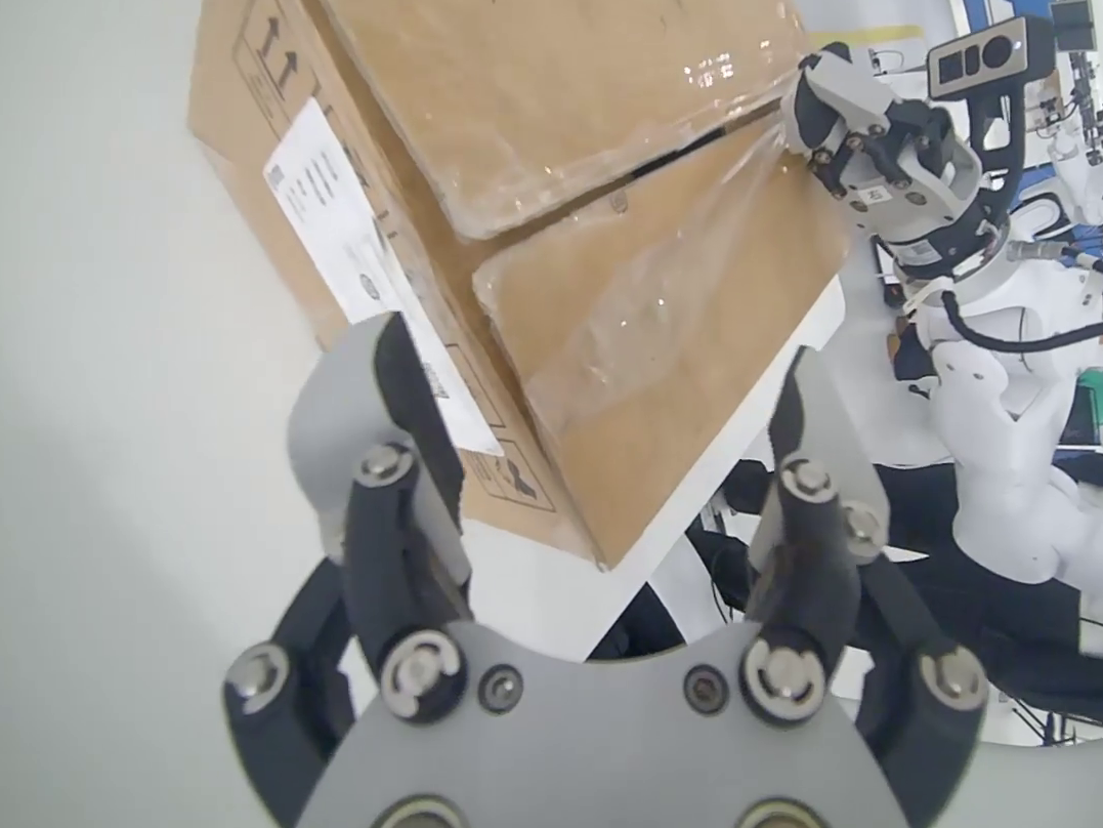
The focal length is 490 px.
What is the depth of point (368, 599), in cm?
6.6
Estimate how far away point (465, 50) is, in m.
0.138
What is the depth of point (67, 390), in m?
0.194
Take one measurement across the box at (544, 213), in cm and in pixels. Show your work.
Physical size ≈ 35.8 cm
Edge pixels: (214, 163), (841, 259)
Size in the image = √((841 - 214)² + (259 - 163)²) = 634 px
